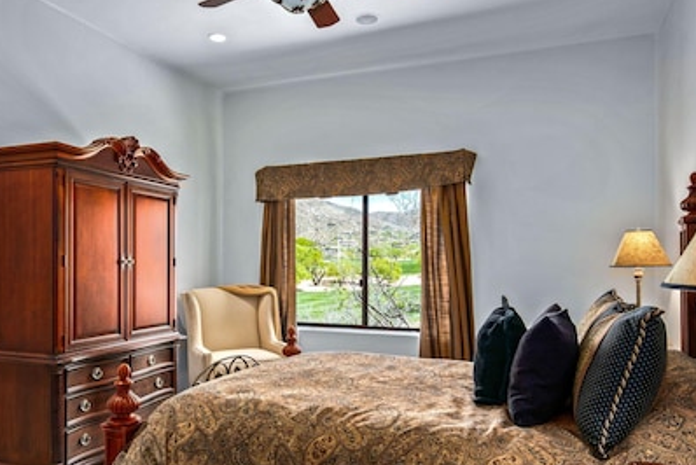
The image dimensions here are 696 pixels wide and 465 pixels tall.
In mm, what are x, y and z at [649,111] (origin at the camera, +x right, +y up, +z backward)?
(2161, 865, -4408)

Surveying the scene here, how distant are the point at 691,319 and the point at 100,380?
10.1 feet

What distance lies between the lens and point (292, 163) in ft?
17.4

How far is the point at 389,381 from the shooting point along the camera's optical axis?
2.43 metres

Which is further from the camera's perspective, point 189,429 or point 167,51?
point 167,51

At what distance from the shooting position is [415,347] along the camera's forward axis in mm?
4838

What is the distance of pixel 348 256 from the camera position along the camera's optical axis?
205 inches

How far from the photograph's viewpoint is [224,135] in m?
5.55

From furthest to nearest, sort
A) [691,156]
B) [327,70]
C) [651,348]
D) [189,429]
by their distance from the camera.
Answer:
[327,70]
[691,156]
[189,429]
[651,348]

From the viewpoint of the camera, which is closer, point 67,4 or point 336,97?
point 67,4

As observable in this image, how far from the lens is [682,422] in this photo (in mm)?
1560

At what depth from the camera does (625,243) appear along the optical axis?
369 centimetres

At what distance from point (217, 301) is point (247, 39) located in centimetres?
201

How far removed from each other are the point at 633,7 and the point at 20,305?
4206mm

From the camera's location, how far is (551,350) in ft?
6.11

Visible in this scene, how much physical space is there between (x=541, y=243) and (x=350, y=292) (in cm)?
163

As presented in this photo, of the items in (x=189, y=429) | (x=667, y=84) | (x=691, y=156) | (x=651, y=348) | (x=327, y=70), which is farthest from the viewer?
(x=327, y=70)

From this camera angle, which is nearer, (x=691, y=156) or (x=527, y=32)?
(x=691, y=156)

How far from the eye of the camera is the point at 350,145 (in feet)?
16.8

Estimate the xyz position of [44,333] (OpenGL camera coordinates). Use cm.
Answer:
(-164, -54, -301)

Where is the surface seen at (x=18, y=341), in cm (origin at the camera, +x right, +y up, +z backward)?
(-182, -60, -308)

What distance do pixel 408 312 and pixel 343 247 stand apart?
0.82 meters

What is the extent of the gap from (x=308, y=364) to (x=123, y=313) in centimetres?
145
